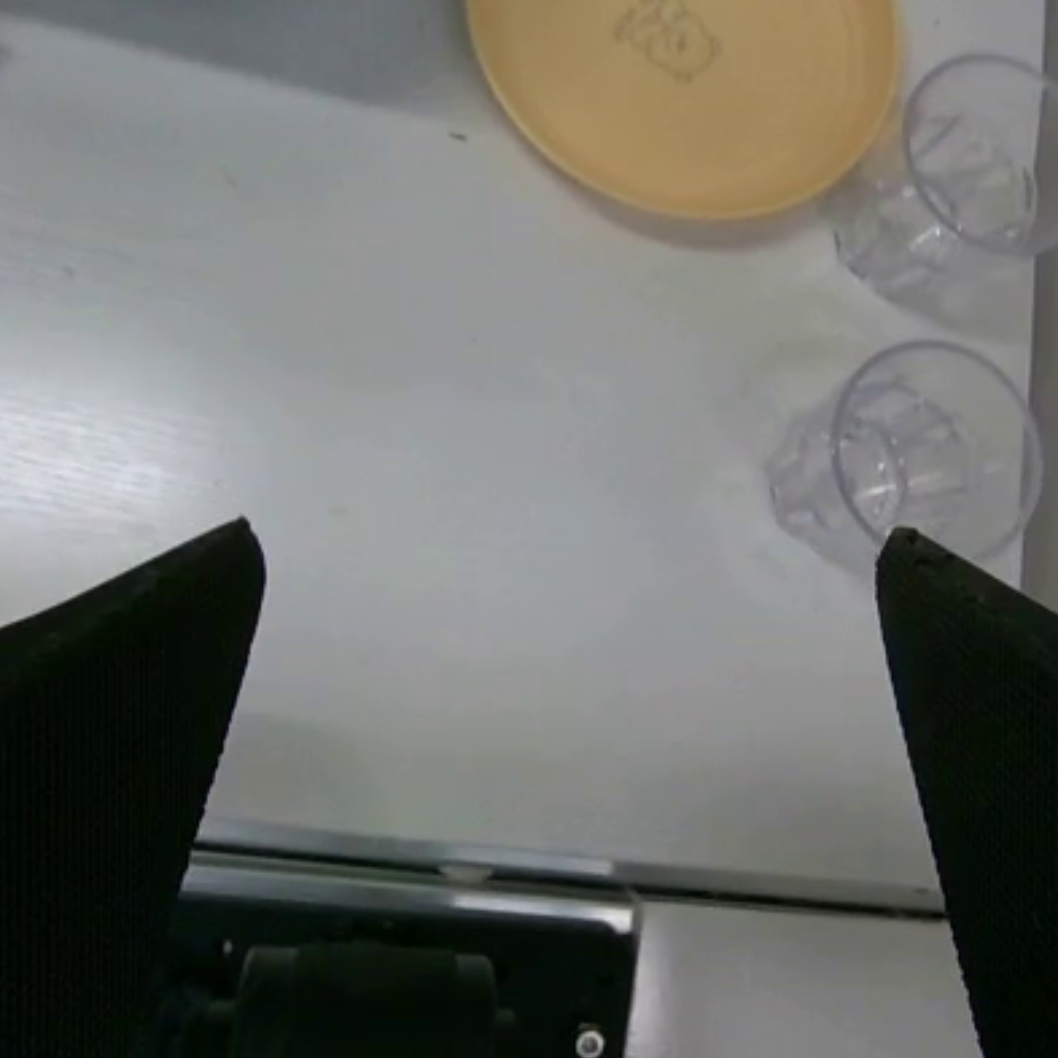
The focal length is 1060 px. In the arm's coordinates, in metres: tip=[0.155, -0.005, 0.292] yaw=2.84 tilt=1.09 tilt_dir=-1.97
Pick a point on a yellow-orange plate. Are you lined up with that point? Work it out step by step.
Yellow-orange plate: at (682, 1)
Going straight down, the gripper lands at: (458, 599)
Error right in the picture ≈ 0.092 m
Error up in the picture ≈ 0.274 m
Picture right, in the arm's axes = (cos(yaw), sin(yaw)) = (cos(2.84), sin(2.84)) = (-0.955, 0.297)
Picture up, in the arm's axes = (-sin(yaw), cos(yaw)) = (-0.297, -0.955)
Move = error right · picture right + error up · picture up = 0.092 · (-0.955, 0.297) + 0.274 · (-0.297, -0.955) = (-0.169, -0.234) m
New position = tip + move = (0.155, -0.005) + (-0.169, -0.234) = (-0.014, -0.239) m
Distance to move = √((-0.169)² + (-0.234)²) = 0.289 m
Lined up (within 0.02 m)? 0.289 ≥ 0.02, so no
